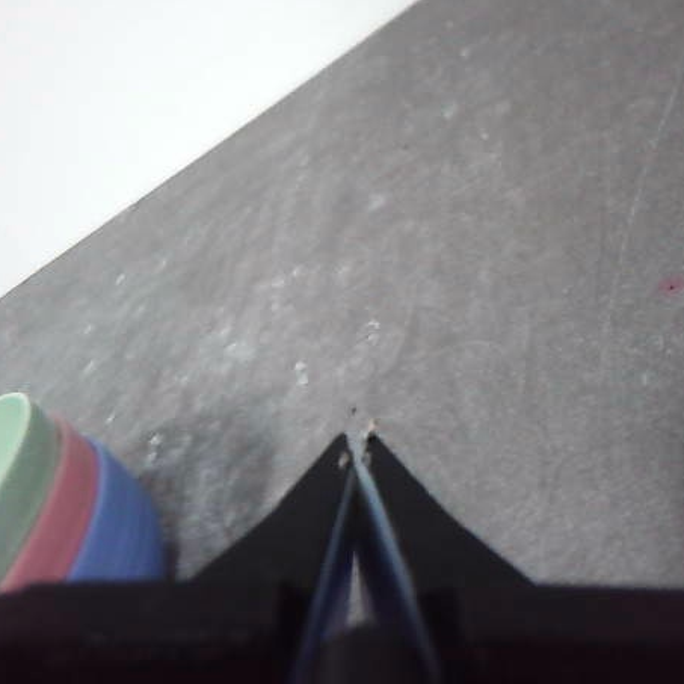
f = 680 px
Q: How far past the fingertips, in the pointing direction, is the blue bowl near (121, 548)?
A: 4.7 in.
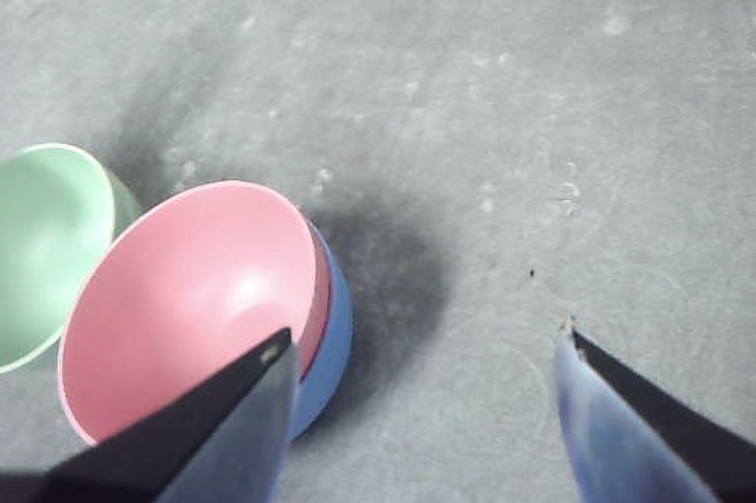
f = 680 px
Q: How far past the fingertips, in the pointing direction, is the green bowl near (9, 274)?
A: 12.3 in.
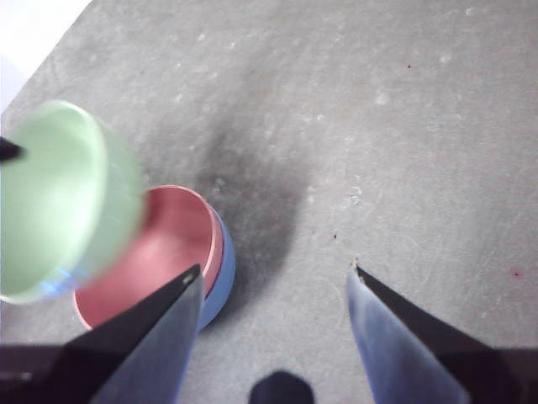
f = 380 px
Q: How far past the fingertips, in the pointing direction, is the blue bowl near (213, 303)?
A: 6.5 in.
